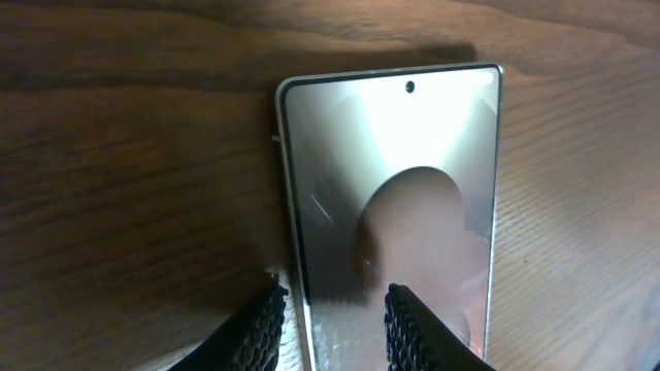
How far in the gripper's pointing direction does the phone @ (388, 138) lie beyond the fingertips in cm? Use a full sentence. Only counting the approach direction, the phone is forward of the fingertip plane by 2.4 cm.
Give me the side offset to the phone, measured from the fingertips. I need it in cm. Use a full sentence. For the fingers to line up with the phone, the hand should shift 1.7 cm to the right.
up or down, end-effector frame, gripper line to the phone, how far
I need it in cm. Use a full sentence. The vertical component of the phone's offset from the gripper axis, in the wrist image, is 4.1 cm up.
